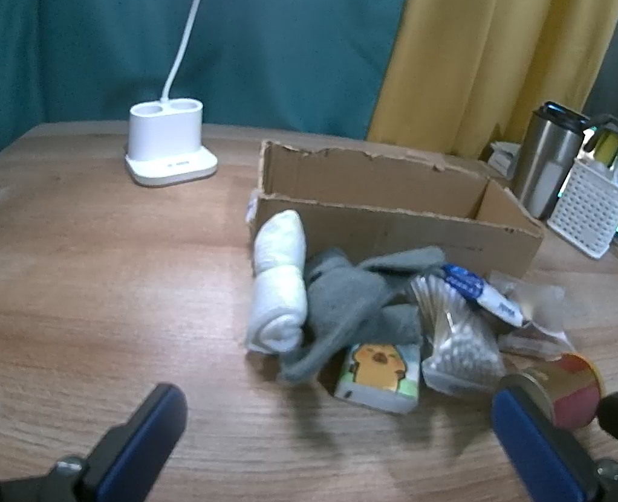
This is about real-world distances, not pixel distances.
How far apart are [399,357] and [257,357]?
3.51 inches

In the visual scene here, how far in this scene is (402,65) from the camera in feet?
1.75

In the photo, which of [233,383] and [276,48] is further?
[276,48]

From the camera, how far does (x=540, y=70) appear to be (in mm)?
560

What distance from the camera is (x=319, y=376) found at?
0.22 m

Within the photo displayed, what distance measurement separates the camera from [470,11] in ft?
1.50

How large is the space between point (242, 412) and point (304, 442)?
0.04m

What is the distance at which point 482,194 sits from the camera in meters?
0.40

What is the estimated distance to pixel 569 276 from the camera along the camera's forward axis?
14.57 inches

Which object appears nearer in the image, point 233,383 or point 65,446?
point 65,446

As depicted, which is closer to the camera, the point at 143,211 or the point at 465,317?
the point at 465,317

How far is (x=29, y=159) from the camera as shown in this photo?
1.350ft

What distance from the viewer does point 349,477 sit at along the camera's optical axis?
6.64 inches

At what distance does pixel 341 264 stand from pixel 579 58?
26.53 inches

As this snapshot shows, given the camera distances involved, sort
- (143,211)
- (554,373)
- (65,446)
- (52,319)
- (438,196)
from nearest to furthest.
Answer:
(65,446) → (554,373) → (52,319) → (143,211) → (438,196)

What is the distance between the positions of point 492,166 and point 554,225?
0.753ft

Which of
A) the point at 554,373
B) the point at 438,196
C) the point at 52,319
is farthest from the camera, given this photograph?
the point at 438,196

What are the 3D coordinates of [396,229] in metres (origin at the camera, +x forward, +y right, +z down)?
(0.272, 0.065, -0.016)

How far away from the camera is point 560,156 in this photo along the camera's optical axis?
421 millimetres

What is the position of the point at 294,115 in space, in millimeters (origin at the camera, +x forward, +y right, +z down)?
(588, -26, -226)

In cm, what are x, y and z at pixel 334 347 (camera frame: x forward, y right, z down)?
(19.1, 1.3, 5.1)

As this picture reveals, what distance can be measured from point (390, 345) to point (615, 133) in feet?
1.50

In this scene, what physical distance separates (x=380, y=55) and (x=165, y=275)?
18.61 inches
